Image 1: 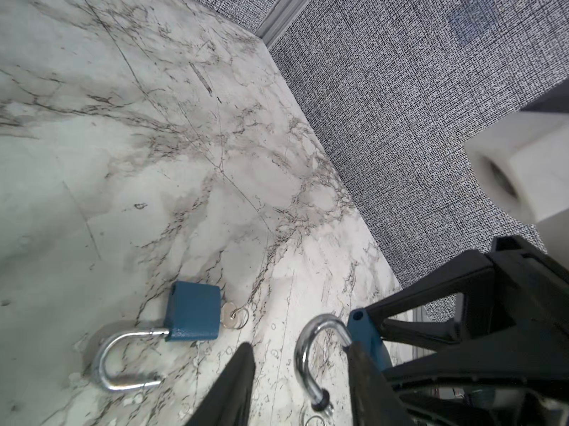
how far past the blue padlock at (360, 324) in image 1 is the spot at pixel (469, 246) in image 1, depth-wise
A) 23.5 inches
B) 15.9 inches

B

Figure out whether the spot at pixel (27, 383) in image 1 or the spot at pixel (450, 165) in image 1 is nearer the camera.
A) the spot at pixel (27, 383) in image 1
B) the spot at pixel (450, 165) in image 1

A

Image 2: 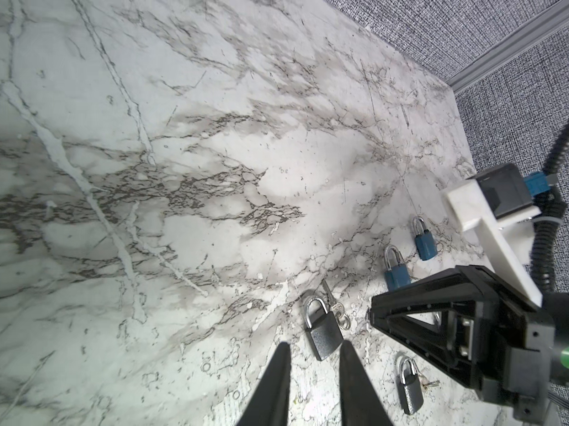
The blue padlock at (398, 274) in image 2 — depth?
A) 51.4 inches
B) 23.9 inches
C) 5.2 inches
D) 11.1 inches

D

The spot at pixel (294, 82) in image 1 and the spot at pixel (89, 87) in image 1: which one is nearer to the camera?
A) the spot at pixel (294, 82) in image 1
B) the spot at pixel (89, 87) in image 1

B

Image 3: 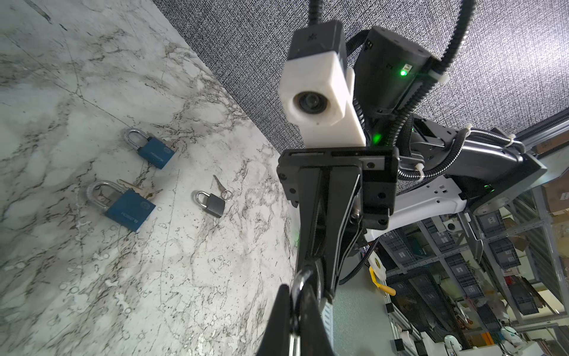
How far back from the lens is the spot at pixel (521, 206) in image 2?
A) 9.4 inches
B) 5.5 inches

B

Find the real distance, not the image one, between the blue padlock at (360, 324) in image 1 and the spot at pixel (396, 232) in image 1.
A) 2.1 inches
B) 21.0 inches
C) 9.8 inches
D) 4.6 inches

B

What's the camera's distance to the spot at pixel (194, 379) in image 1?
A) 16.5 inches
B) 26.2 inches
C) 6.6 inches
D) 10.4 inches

C

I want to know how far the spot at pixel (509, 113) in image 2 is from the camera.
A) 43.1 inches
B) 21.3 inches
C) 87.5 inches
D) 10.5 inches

B

